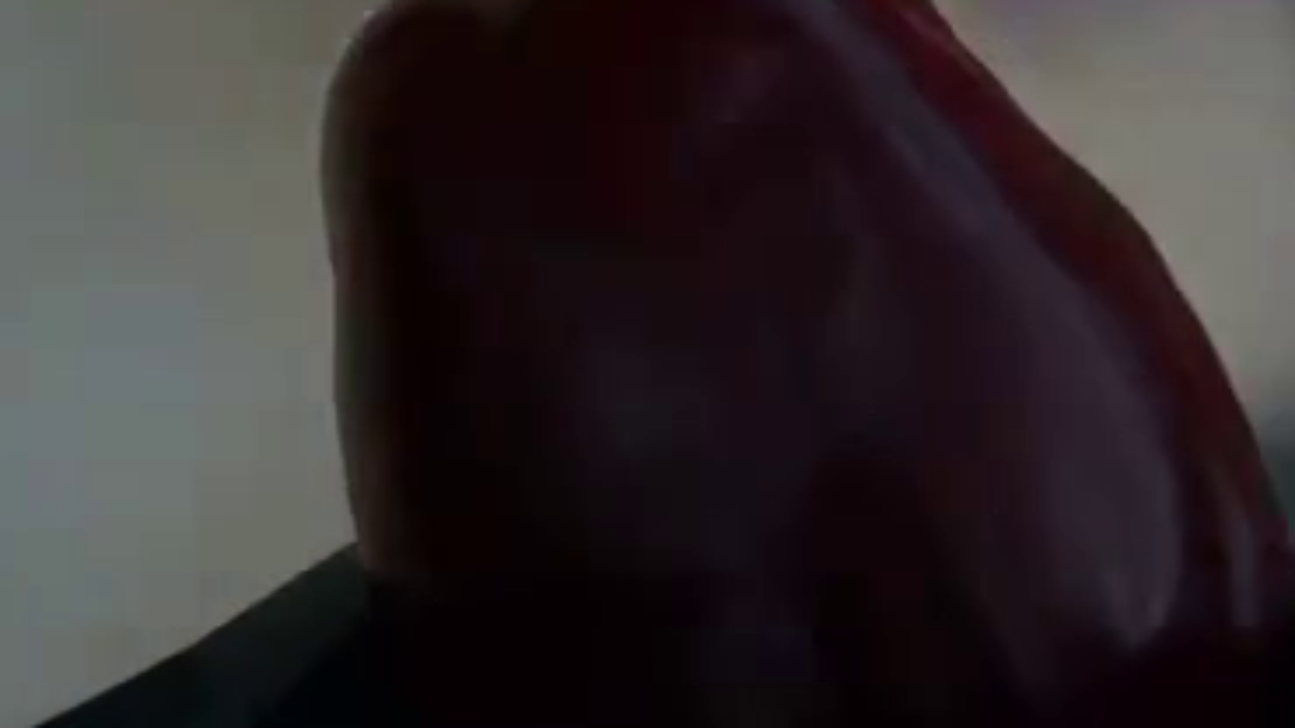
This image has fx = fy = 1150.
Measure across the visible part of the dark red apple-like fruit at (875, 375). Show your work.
Real span ≈ 6.1 cm
Edges: (361, 547), (1171, 277)
Span in the image = √((1171 − 361)² + (547 − 277)²) = 854 px
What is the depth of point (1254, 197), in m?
0.304
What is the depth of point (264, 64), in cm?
22.6
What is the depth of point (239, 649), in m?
0.075
